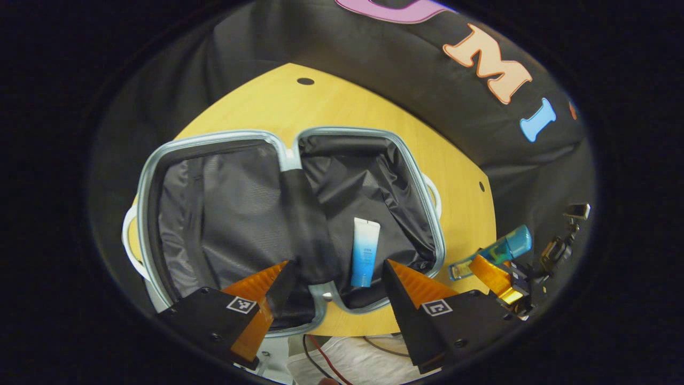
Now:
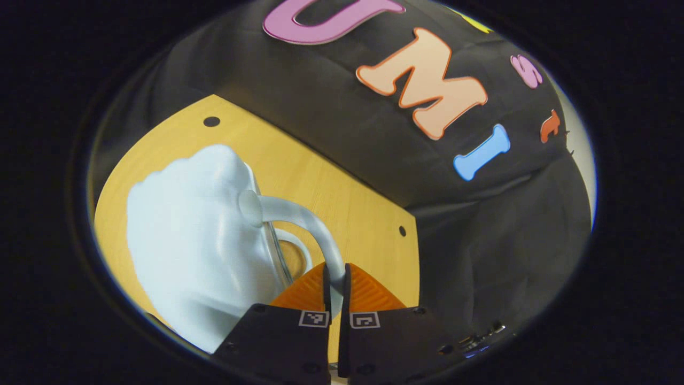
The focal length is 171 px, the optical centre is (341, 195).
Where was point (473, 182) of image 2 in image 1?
[536, 144]
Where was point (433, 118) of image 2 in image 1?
[502, 87]
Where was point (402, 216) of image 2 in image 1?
[479, 174]
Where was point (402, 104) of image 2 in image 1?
[479, 74]
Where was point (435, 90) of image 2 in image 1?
[499, 67]
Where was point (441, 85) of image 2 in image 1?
[501, 64]
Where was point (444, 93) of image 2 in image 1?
[504, 70]
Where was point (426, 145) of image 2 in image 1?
[499, 108]
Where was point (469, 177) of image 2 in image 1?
[532, 139]
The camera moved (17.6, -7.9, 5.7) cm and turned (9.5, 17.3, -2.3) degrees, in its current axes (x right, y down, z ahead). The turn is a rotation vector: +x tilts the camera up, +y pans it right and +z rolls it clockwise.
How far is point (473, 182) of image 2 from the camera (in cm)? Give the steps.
Same point in image 1: (536, 144)
Lens distortion: too large to triangulate
Depth: about 55.3 cm
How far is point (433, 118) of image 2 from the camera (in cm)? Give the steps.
Same point in image 1: (502, 87)
Lens distortion: too large to triangulate
Depth: about 39.2 cm
